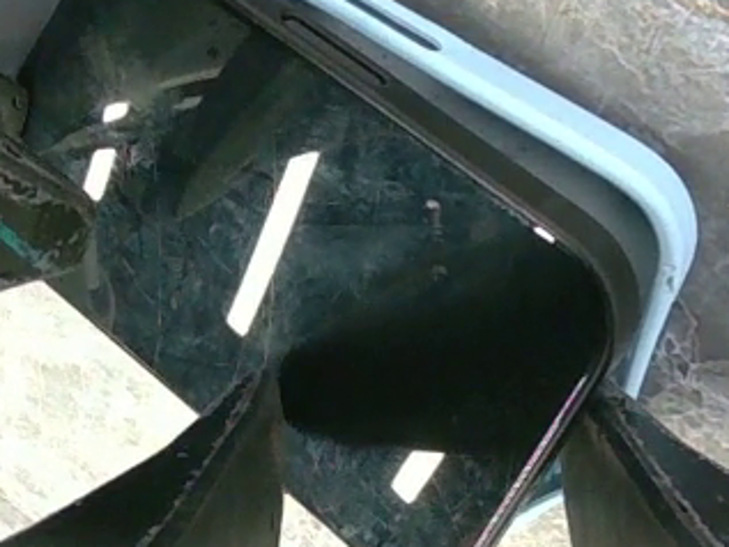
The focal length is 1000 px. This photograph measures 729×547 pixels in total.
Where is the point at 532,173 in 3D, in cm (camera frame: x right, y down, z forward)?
(2.1, -1.2, 12.2)

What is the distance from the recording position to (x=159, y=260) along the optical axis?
0.514 feet

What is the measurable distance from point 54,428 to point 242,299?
9.5 cm

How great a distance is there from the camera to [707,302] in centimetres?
13.7

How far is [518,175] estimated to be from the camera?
0.12 m

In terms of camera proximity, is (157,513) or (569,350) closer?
(157,513)

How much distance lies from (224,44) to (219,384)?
0.176 feet

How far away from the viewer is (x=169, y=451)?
11.1cm

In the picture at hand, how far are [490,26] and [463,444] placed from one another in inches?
2.27

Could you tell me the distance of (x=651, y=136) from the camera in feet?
0.43

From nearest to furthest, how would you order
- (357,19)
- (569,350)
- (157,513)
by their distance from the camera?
(157,513), (569,350), (357,19)

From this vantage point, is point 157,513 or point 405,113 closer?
point 157,513

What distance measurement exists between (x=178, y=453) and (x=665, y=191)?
70 millimetres

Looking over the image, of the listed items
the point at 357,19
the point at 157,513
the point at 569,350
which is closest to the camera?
the point at 157,513

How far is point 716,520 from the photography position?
0.09 m

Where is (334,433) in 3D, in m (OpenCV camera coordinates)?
(-0.004, 0.023, 0.146)

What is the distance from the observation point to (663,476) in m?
0.10

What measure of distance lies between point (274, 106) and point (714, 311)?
0.07 meters

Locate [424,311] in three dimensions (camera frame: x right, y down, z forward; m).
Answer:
(0.008, 0.005, 0.129)

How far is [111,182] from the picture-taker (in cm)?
15.8

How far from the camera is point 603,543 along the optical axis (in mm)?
114

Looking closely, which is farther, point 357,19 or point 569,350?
point 357,19
